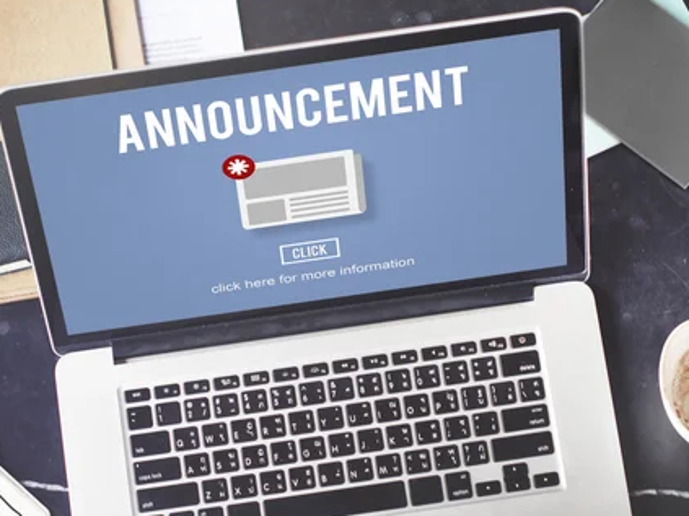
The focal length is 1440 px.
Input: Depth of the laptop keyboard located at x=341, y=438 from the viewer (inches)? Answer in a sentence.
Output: In camera coordinates, the laptop keyboard located at x=341, y=438 has a depth of 36.5 inches.
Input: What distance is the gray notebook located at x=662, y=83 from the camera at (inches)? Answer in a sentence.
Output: Relative to the camera, the gray notebook located at x=662, y=83 sits at a depth of 38.3 inches.
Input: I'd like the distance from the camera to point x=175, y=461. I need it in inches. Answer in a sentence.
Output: The estimated depth of point x=175, y=461 from the camera is 36.4 inches.
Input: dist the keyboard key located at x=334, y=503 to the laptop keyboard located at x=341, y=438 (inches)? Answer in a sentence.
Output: The estimated distance from the laptop keyboard located at x=341, y=438 to the keyboard key located at x=334, y=503 is 1.6 inches.
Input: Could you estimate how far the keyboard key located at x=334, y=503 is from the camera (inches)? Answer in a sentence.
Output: The camera sees the keyboard key located at x=334, y=503 at a depth of 36.4 inches.
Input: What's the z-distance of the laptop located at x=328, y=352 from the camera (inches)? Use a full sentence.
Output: The camera's distance to the laptop located at x=328, y=352 comes out to 36.9 inches.
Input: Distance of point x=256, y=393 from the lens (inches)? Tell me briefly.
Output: The distance between the lens and point x=256, y=393 is 36.7 inches.
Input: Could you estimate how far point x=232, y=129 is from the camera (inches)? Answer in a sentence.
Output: Judging by eye, point x=232, y=129 is 34.8 inches from the camera.
